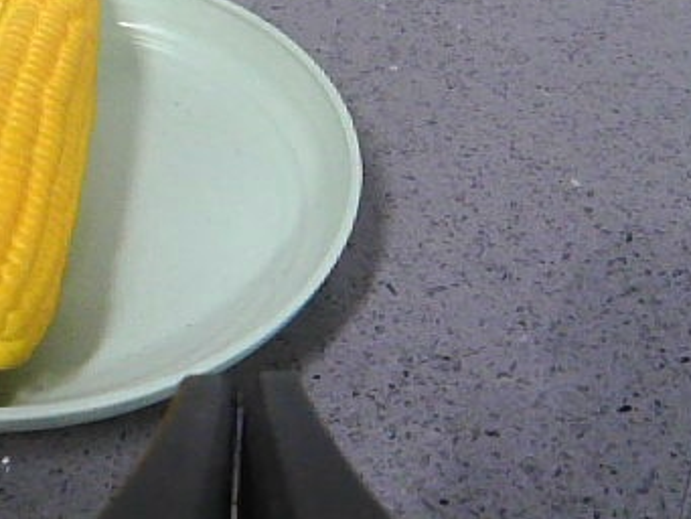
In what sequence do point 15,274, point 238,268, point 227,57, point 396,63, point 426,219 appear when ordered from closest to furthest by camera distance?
point 15,274
point 238,268
point 426,219
point 227,57
point 396,63

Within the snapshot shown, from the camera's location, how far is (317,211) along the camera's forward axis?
0.279m

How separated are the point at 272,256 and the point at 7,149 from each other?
0.248ft

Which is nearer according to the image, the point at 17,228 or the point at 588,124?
the point at 17,228

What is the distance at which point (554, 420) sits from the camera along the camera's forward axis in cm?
26.1

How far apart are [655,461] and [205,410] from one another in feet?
0.592

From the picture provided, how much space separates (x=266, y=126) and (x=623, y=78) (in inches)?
5.48

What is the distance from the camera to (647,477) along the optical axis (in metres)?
0.255

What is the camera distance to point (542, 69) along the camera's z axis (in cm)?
36.6

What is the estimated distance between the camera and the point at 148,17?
0.337 meters

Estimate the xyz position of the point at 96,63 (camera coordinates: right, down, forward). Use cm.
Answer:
(-7.4, -5.8, 29.1)

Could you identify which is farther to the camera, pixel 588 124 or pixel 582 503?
pixel 588 124

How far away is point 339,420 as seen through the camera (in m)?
0.250

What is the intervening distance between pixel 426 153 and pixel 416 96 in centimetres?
3.0

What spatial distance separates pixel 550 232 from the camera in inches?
12.13

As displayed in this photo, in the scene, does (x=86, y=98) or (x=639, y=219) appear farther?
(x=639, y=219)

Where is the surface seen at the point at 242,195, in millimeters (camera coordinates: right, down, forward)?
(-30, -19, 290)

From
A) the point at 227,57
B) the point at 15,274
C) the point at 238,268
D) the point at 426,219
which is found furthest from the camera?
the point at 227,57

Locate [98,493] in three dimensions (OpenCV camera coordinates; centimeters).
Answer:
(-5.6, 5.3, 22.6)

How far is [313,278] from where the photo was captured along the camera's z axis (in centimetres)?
24.4

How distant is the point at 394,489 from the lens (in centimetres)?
23.9

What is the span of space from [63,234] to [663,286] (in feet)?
0.556

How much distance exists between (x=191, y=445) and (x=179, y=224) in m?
0.187
